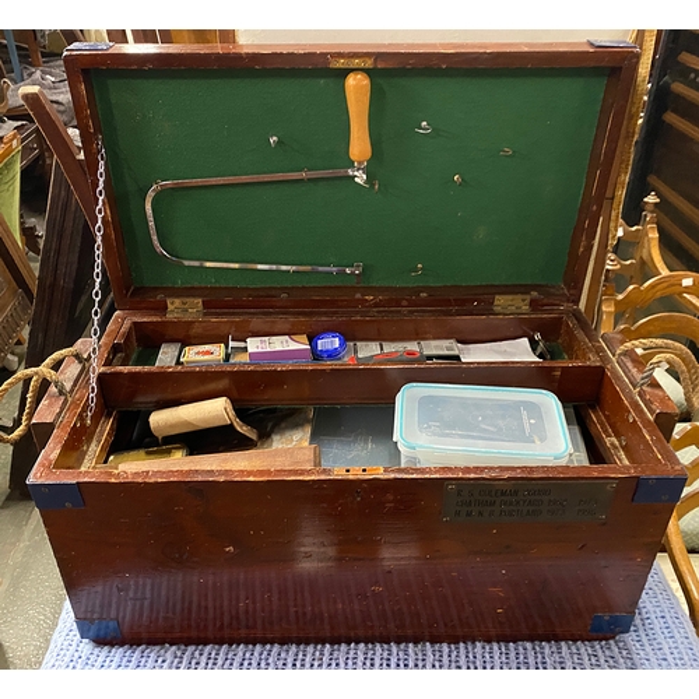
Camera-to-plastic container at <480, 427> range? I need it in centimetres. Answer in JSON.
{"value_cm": 109.4}

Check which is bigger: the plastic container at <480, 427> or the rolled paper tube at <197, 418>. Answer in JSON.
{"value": "plastic container"}

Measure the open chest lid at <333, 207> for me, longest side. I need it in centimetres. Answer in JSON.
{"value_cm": 60.7}

